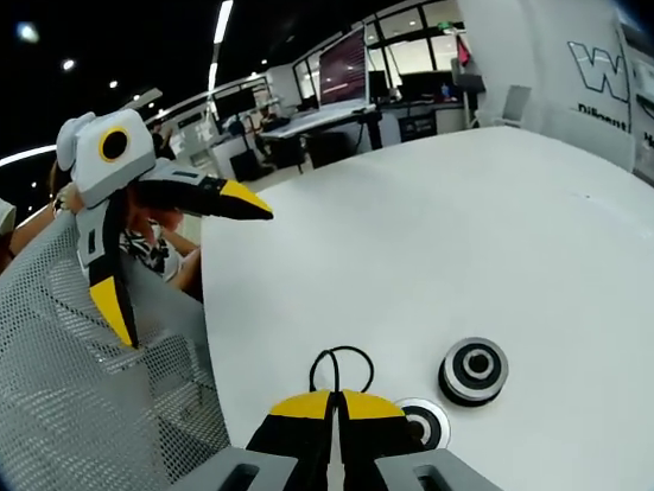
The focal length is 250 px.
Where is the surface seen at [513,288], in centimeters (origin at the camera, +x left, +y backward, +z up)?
(-16.1, -17.1, -3.4)

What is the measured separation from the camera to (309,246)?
0.295 meters

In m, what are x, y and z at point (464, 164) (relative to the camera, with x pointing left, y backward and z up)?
(-0.274, -0.434, 0.170)

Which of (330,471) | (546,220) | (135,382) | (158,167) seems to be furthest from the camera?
(546,220)

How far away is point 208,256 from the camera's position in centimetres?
33.5

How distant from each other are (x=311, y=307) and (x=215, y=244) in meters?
0.225

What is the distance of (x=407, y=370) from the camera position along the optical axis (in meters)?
0.143

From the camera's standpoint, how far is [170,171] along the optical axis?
187 mm

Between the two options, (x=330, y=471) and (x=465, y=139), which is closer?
(x=330, y=471)

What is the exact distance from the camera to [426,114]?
1869 mm

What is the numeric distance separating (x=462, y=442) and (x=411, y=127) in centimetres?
221.7

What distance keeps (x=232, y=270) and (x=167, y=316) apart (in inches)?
4.05

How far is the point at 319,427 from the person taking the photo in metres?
0.067

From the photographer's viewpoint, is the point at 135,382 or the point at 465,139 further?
the point at 465,139

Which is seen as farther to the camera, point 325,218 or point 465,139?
point 465,139

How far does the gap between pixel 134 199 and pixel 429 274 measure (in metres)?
0.284

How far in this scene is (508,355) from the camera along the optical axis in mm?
127

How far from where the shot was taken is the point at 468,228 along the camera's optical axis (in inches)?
10.09

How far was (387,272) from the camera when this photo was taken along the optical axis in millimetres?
227

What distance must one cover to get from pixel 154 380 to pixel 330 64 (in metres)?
0.895

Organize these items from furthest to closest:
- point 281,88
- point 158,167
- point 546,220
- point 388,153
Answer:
point 281,88, point 388,153, point 546,220, point 158,167

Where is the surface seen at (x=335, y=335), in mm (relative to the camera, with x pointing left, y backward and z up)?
(-6, -182, -68)

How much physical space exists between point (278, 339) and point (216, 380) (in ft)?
0.205
